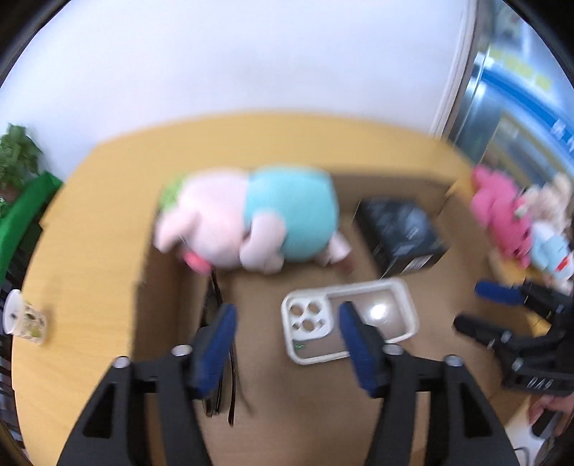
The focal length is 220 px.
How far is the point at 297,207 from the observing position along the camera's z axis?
8.01 inches

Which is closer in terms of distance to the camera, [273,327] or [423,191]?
[273,327]

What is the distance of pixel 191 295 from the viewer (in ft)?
0.76

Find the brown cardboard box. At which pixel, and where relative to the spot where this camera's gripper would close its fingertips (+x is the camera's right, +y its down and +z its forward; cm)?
(394, 179), offset (16.5, -14.2, 16.9)

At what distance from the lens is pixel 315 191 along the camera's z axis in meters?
0.21

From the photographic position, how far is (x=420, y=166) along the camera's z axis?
19.12 inches

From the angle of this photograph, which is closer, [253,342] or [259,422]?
[259,422]

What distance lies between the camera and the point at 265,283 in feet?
0.82

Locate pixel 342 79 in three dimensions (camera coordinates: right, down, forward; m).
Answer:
(0.178, -0.551, 0.544)

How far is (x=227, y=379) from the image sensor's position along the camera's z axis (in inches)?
7.17

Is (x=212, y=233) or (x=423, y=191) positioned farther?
(x=423, y=191)

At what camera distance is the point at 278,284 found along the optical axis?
0.25 meters

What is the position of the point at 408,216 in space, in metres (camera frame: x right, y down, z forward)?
(0.166, -0.045, 0.269)

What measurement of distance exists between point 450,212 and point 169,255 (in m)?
0.44

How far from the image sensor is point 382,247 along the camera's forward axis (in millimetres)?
250

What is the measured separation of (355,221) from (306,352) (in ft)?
0.64

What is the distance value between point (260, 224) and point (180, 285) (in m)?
0.13

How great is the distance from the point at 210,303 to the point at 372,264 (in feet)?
0.67

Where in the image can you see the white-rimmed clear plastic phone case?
(329, 342)
